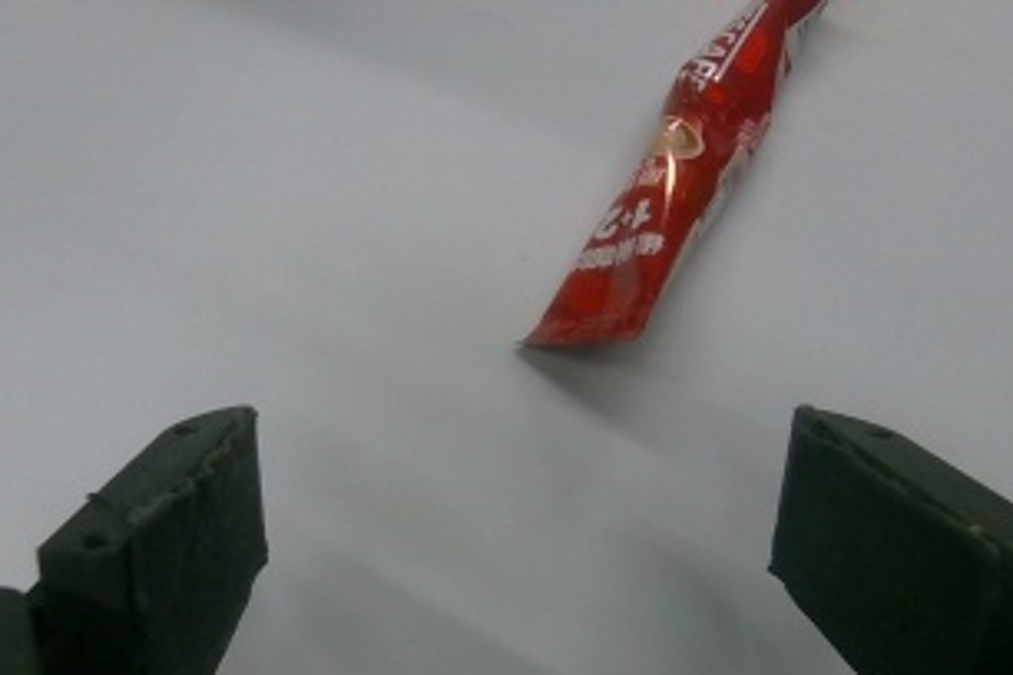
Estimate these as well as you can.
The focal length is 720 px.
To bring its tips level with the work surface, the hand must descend 1.7 centimetres.
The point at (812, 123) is 0.0 centimetres above the work surface.
